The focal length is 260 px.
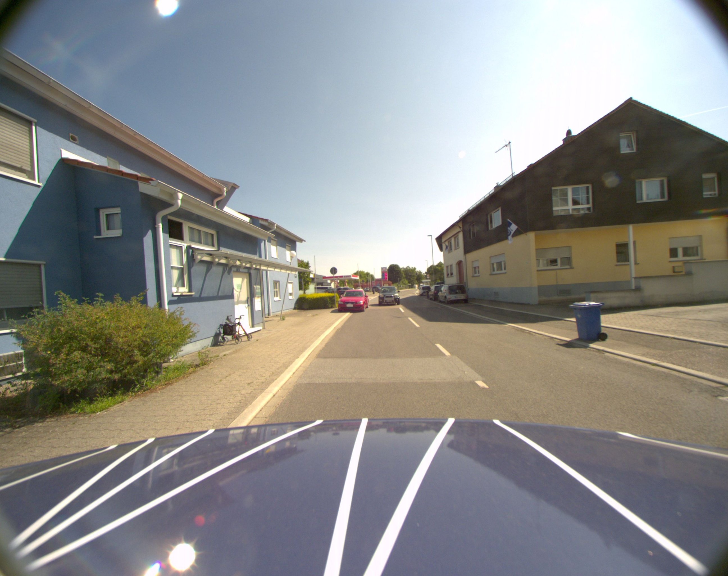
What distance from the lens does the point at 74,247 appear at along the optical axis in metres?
5.46

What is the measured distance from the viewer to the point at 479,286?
70.2 ft

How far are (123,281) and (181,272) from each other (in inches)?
50.8

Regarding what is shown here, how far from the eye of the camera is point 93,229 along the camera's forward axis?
549 cm

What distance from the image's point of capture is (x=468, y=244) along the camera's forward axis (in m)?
23.0

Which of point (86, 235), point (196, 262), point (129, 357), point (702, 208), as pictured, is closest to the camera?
point (129, 357)

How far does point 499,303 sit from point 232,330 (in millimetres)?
16335

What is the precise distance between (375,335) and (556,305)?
11379 millimetres

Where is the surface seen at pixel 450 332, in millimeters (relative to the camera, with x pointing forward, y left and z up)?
(9065, -3013, -1481)

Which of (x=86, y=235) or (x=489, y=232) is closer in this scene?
(x=86, y=235)

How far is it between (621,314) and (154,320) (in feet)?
48.0

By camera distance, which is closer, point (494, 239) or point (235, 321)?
point (235, 321)

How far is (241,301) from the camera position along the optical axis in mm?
9312

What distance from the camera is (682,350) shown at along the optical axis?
218 inches

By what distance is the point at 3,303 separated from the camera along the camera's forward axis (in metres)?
4.46

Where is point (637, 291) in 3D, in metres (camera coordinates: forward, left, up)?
(10.63, -11.33, -0.01)

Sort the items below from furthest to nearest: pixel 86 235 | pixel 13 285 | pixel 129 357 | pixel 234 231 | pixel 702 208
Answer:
pixel 702 208 → pixel 234 231 → pixel 86 235 → pixel 13 285 → pixel 129 357

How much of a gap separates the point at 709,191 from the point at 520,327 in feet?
53.5

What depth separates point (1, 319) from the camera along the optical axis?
455cm

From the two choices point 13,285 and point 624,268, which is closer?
point 13,285

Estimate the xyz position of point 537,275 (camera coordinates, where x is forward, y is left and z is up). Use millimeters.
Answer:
(14438, -9707, 883)

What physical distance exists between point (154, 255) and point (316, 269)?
3223 cm

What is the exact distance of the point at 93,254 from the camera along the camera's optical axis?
5431mm
